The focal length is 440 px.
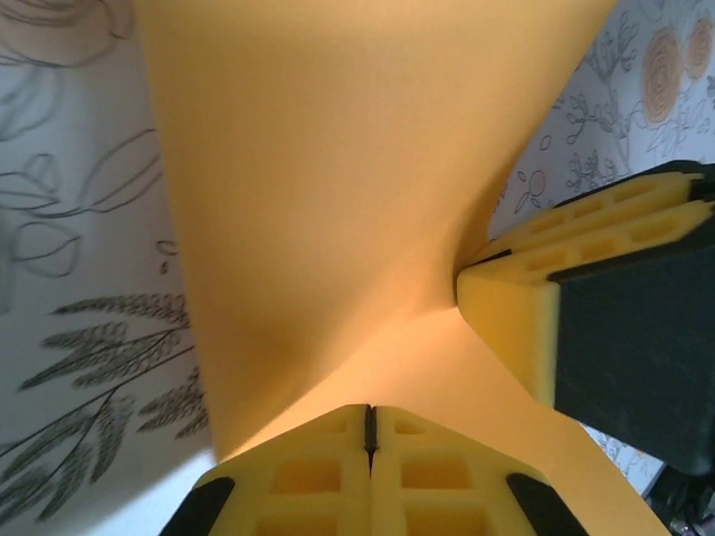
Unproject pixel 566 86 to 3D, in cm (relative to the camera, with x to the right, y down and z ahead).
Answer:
(7.0, -6.2, 14.8)

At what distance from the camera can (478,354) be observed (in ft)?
0.437

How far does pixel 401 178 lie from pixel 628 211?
60mm

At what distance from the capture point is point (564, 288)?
0.307 ft

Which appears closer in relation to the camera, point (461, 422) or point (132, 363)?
point (132, 363)

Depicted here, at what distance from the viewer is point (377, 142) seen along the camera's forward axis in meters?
0.098

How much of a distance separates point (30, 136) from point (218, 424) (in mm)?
65

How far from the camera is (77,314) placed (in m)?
0.076

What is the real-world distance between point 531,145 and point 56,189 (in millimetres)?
131

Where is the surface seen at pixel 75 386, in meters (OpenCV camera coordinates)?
(-0.052, 0.021, 0.078)

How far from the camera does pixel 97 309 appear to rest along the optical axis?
0.078 m

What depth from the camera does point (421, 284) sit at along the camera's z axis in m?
0.121

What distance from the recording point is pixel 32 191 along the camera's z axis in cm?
6.9

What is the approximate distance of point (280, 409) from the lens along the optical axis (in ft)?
0.344

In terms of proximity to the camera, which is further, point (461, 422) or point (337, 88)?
point (461, 422)

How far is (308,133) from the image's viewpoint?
0.088 metres

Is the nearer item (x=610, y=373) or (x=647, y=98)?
(x=610, y=373)

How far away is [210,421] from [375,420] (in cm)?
3.8

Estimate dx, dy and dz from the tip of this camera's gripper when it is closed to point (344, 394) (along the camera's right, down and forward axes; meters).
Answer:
(-0.006, -0.001, 0.021)

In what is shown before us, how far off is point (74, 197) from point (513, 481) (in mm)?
82

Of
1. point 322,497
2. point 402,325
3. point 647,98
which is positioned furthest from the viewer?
point 647,98

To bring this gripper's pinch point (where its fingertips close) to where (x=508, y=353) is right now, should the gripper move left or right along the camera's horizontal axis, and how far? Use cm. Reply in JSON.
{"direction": "right", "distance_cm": 3.7}

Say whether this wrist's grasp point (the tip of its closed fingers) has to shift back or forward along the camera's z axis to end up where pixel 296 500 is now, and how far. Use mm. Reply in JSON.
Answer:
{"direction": "back", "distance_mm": 35}

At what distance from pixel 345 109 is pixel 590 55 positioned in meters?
0.113

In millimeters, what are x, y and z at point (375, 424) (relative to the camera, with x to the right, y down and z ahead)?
(3, 29, 80)

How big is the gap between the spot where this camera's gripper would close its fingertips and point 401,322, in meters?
0.035

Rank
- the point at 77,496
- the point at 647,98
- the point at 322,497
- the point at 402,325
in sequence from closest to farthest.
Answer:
the point at 322,497
the point at 77,496
the point at 402,325
the point at 647,98
